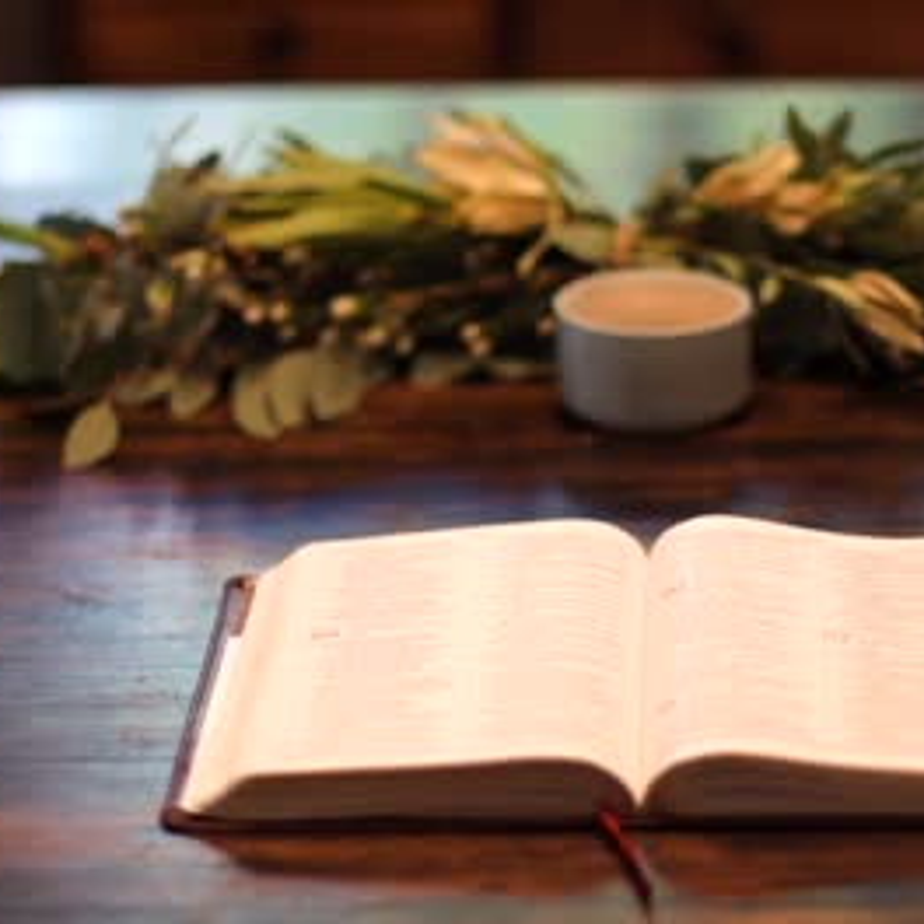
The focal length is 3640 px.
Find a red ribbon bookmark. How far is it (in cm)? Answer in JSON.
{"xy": [628, 859], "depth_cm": 118.9}
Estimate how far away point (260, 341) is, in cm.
156.8
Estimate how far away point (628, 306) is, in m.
1.527
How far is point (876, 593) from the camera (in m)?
1.300
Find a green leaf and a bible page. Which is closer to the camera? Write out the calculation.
Green leaf: pixel (327, 225), depth ≈ 155.1 cm
Bible page: pixel (446, 652), depth ≈ 125.9 cm
Comparison: 125.9 < 155.1
Closer: bible page
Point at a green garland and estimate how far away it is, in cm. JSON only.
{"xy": [526, 225], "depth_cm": 154.6}
